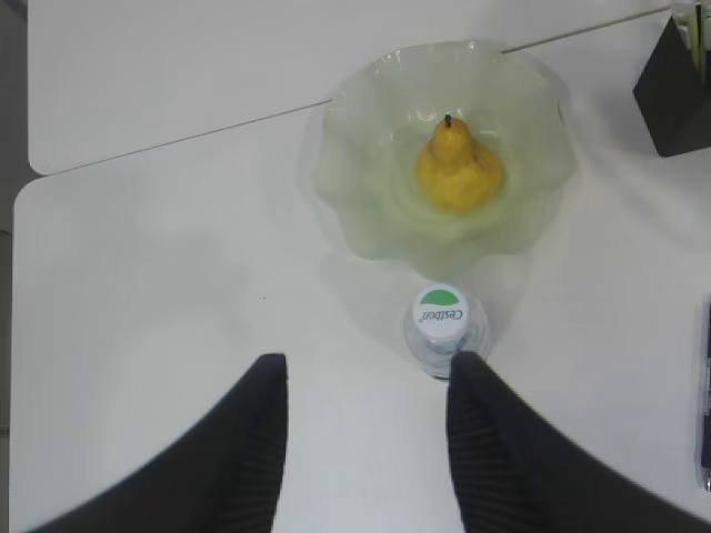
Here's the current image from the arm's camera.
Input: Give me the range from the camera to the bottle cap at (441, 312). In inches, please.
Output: 11.9 in
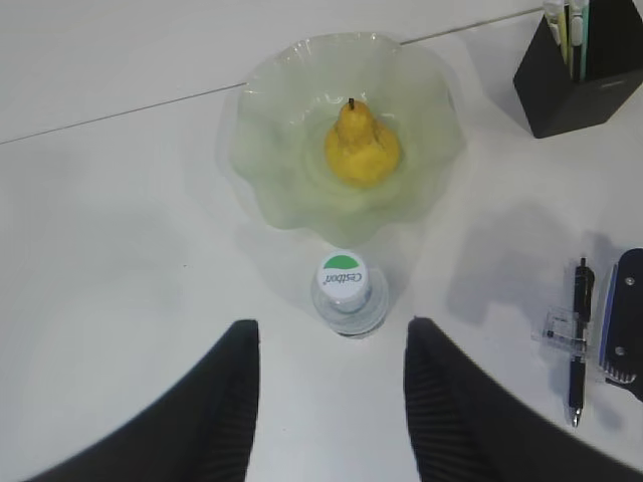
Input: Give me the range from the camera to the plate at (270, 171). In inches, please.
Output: 19.3 in
